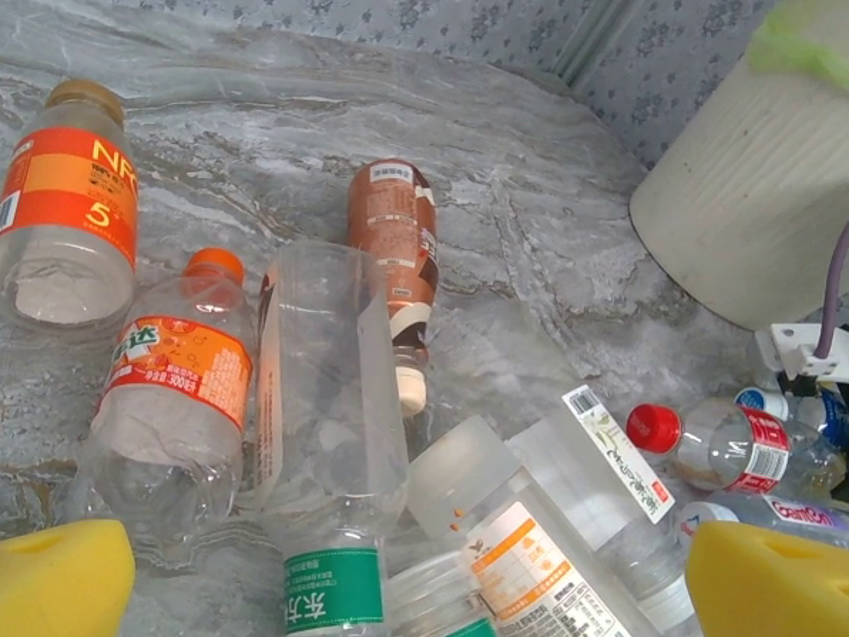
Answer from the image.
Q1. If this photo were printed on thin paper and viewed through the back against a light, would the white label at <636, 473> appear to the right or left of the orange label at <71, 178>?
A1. left

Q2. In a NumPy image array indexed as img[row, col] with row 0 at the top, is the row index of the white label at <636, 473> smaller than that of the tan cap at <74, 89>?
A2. no

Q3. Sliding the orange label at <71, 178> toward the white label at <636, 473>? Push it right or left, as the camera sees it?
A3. right

